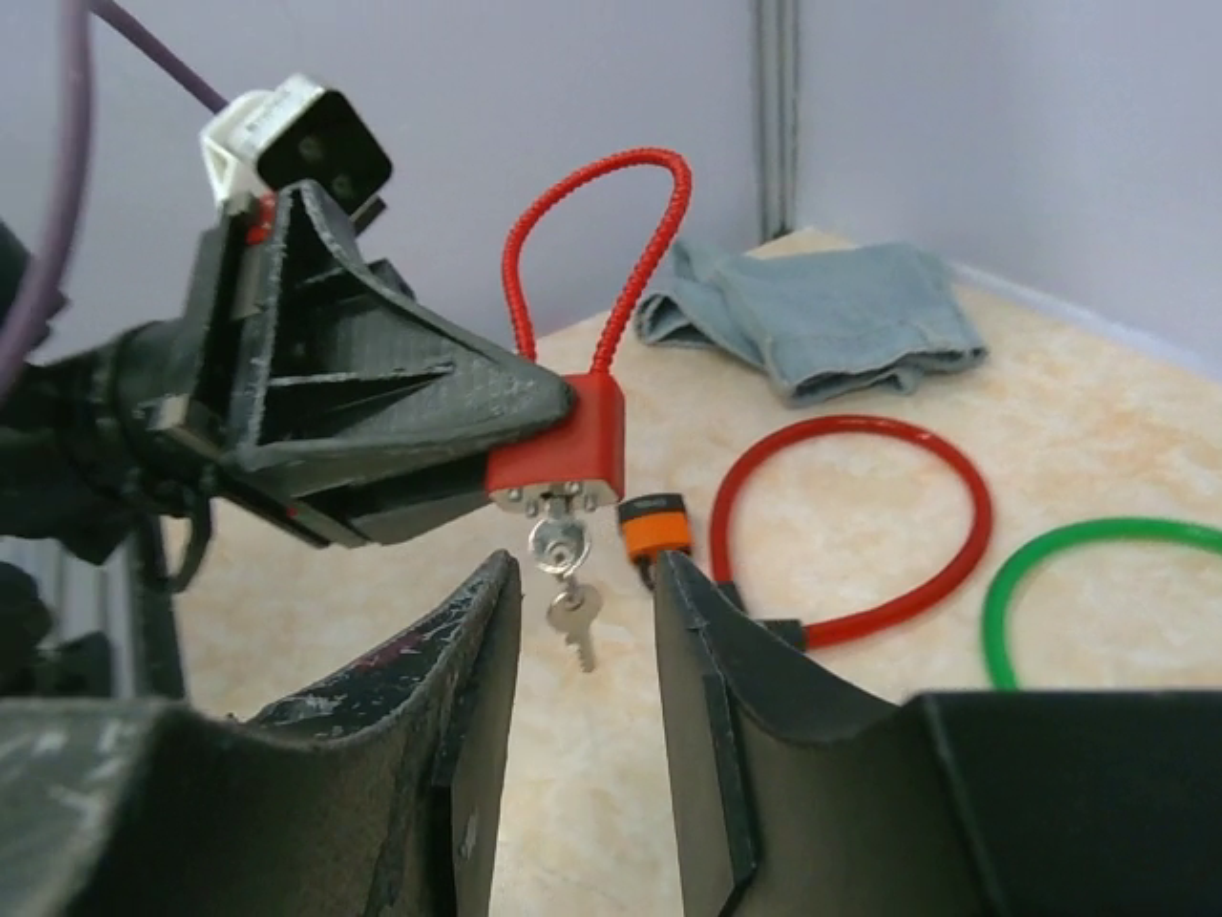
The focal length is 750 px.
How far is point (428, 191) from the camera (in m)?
0.668
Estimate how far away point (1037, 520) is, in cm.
45.8
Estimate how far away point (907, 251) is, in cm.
69.4
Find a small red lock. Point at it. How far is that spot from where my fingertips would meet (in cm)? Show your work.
Where the fingertips would meet: at (592, 566), depth ≈ 14.9 cm
Small red lock: at (575, 459), depth ≈ 18.1 cm
Forward = object depth − fingertip depth = 18.1 − 14.9 = 3.2 cm
Right of the fingertips ≈ -0.5 cm
Down from the fingertips ≈ -2.1 cm
Total distance = √(forward² + right² + down²) = √(3.2² + (-0.5)² + (-2.1)²) = 3.9 cm
